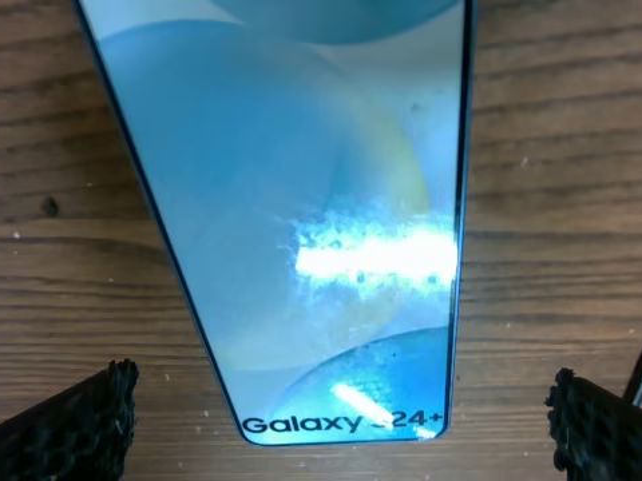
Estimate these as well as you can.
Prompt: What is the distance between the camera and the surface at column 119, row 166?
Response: Approximately 11.1 cm.

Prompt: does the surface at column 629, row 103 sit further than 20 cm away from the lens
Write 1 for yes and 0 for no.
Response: 0

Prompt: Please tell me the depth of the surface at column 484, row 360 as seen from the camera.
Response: Roughly 14.4 cm.

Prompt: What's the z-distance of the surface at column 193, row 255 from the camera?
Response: The surface at column 193, row 255 sits about 11.1 cm away.

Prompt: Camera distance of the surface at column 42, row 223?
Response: I'd estimate 12.1 cm.

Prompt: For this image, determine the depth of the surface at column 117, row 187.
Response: It's about 11.4 cm away.

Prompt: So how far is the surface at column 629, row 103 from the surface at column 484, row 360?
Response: About 8.9 cm, straight-line.

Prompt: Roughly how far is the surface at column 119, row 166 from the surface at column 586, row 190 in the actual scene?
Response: About 11.9 cm apart.

